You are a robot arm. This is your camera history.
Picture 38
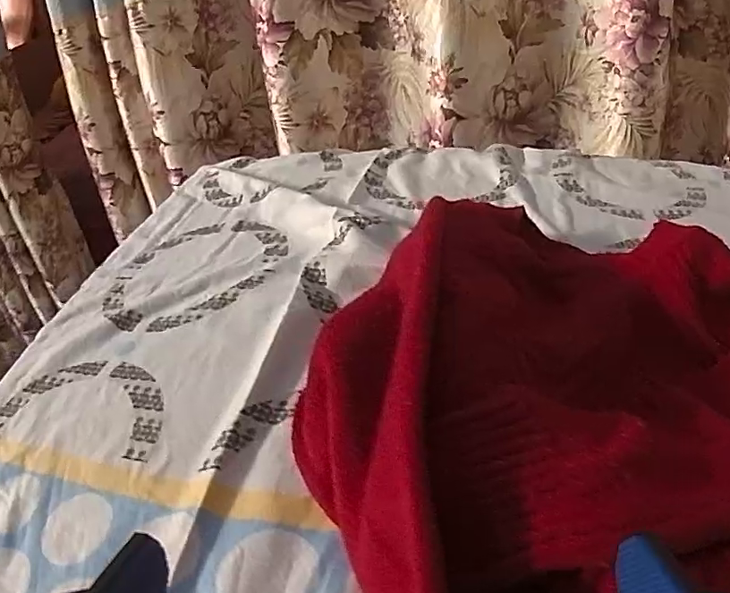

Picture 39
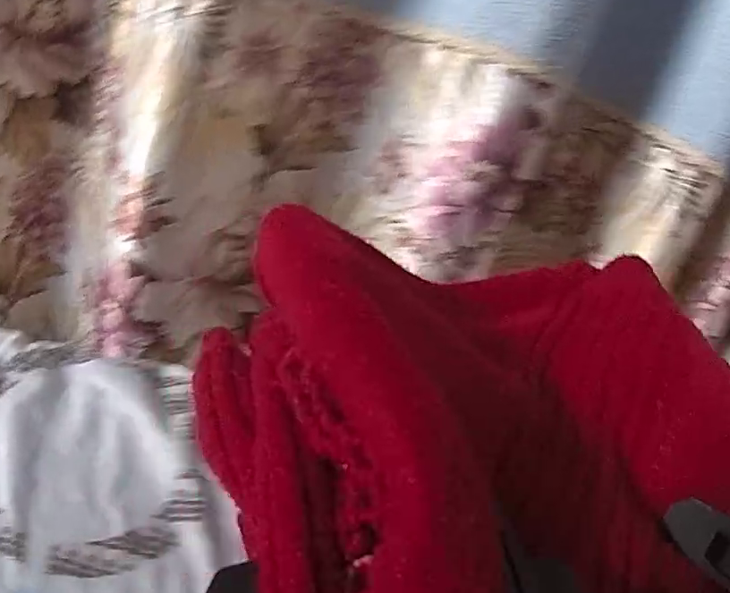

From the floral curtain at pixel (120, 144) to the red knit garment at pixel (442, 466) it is 40.5 centimetres.
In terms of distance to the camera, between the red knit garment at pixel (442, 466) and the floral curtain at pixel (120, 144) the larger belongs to the floral curtain.
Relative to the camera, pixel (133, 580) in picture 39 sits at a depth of 21.4 centimetres.
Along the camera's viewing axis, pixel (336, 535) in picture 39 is 8.7 centimetres out.
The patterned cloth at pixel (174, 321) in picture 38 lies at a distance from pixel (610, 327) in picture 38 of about 30.7 centimetres.
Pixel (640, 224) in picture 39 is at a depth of 45.2 centimetres.
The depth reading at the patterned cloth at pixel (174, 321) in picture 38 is 40.6 centimetres.
